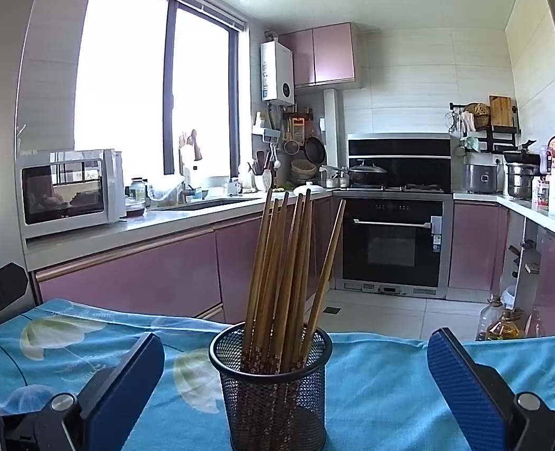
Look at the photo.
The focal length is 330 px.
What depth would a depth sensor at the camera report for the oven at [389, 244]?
Around 2.33 m.
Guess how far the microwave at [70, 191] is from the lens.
Around 0.87 m.
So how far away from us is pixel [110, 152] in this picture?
Around 0.95 m.
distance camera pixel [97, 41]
Around 1.32 m.
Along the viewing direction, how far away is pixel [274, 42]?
Around 2.46 m.
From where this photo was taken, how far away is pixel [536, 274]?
Around 1.22 m.
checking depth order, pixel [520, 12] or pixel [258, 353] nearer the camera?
Pixel [258, 353].
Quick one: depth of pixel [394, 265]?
Around 2.34 m.
